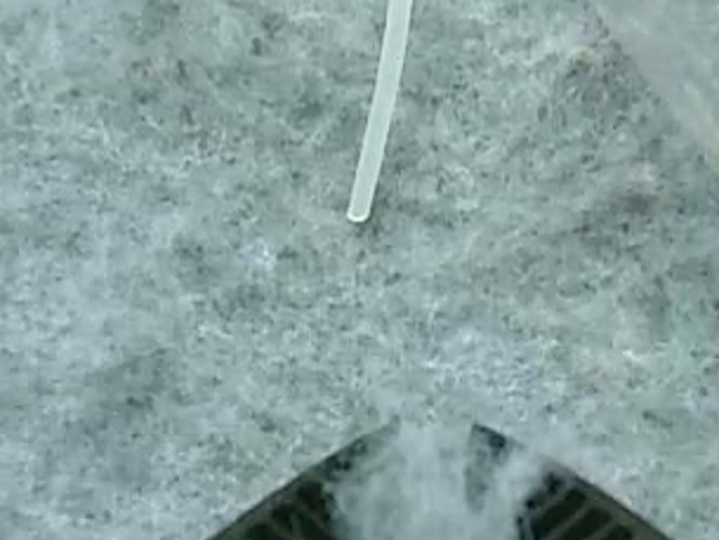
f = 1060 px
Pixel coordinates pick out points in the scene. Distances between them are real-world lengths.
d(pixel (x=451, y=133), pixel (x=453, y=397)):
3.5 cm
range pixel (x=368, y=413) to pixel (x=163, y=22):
6.1 cm
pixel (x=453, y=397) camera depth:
13.8 cm
